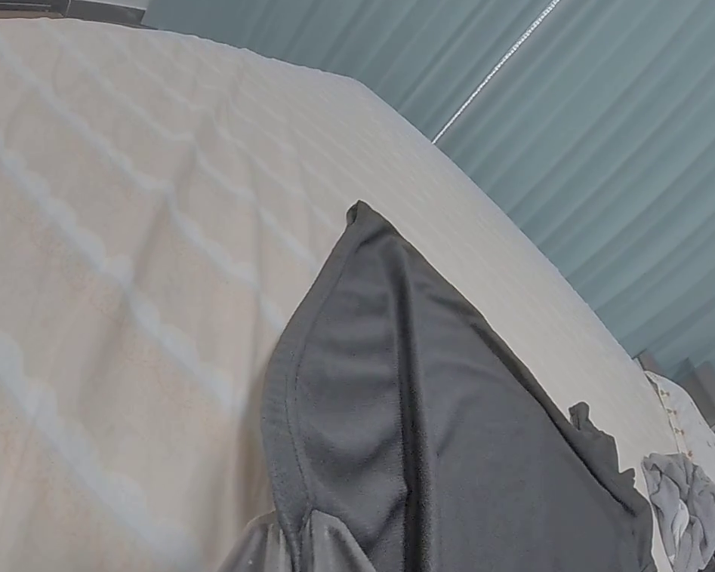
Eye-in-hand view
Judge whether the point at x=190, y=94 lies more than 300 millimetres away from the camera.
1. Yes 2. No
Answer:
1.
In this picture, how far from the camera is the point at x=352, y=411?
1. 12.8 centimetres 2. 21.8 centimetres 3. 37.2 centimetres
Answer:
2.
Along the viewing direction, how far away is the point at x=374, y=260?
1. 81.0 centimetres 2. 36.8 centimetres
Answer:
2.
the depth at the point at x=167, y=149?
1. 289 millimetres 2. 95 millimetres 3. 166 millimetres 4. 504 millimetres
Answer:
1.
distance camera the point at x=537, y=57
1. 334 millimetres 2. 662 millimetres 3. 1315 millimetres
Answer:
3.
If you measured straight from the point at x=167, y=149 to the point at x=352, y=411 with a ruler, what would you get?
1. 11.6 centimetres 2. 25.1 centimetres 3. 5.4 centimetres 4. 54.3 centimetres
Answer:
2.
